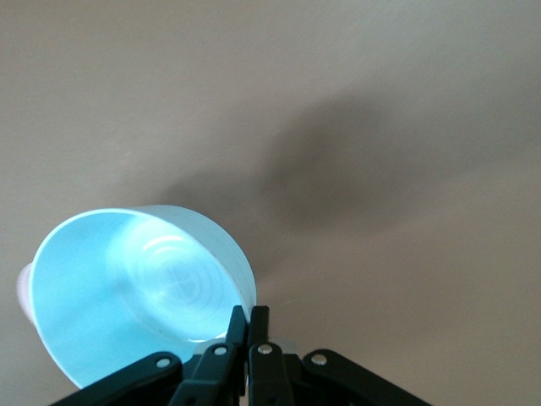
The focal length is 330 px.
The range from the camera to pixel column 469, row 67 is 9 in.
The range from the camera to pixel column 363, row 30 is 9 in.
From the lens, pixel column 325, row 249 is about 12 in away.
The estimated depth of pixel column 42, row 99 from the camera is 11 in.
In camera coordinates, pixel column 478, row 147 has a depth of 10 in.
